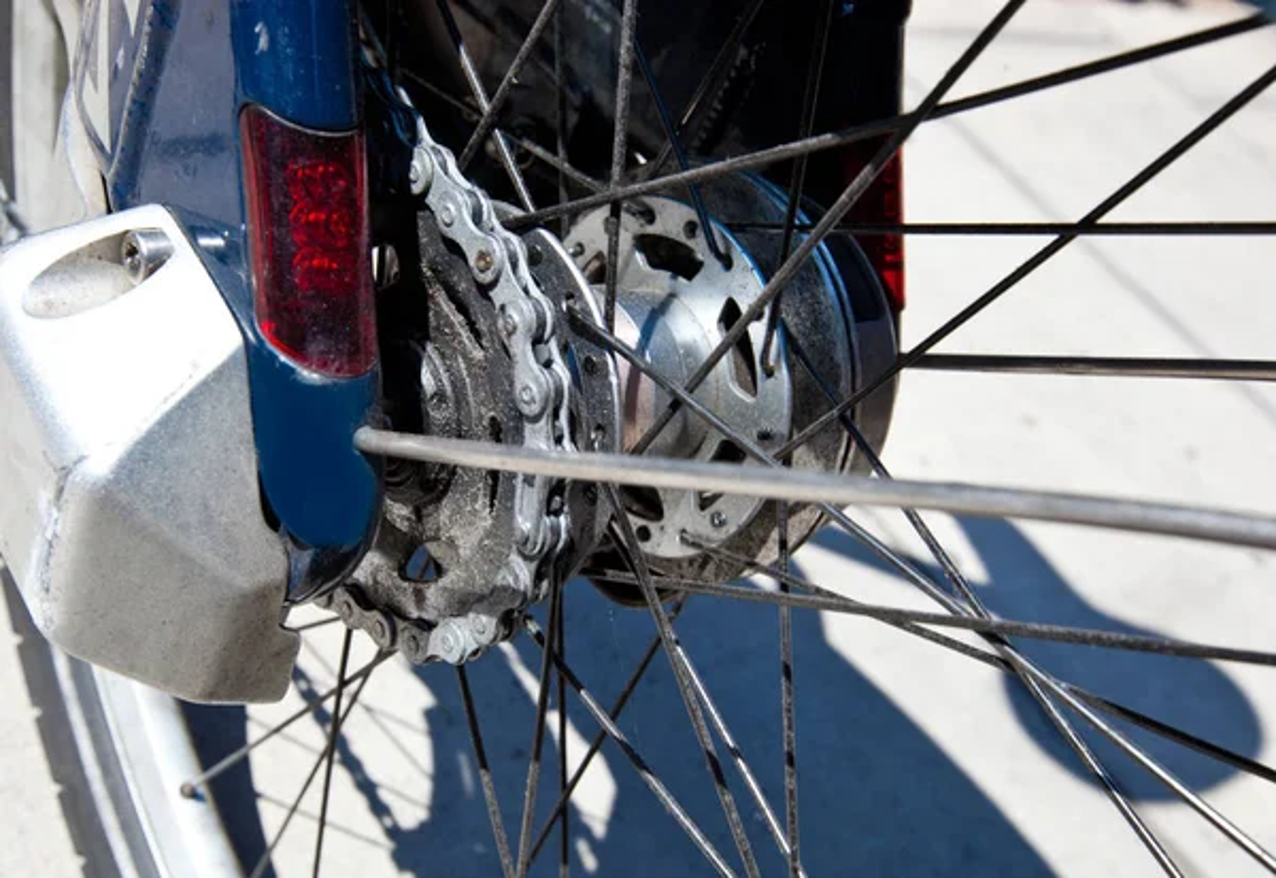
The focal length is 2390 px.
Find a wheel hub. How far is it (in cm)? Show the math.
Position in the image: (602, 404)
Endpoints: (330, 600), (853, 247)
Span in pixels = √((853 - 330)² + (600 - 247)²) = 631 px
Physical span ≈ 12.3 cm
Depth = focal length · physical span / span in pixels = 2390 · 12.3 / 631 = 46.6 cm
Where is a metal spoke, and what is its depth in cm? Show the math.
Position in the image: (890, 122)
Endpoints: (507, 224), (1266, 20)
Span in pixels = √((1266 - 507)² + (224 - 20)²) = 786 px
Physical span ≈ 13.4 cm
Depth = focal length · physical span / span in pixels = 2390 · 13.4 / 786 = 40.7 cm
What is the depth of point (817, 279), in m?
0.493
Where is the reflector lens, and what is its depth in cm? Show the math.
Position in the image: (309, 243)
Endpoints: (286, 122), (334, 377)
Span in pixels = √((334 - 286)² + (377 - 122)²) = 259 px
Physical span ≈ 4.5 cm
Depth = focal length · physical span / span in pixels = 2390 · 4.5 / 259 = 41.5 cm
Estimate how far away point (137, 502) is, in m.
0.396
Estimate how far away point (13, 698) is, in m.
0.631
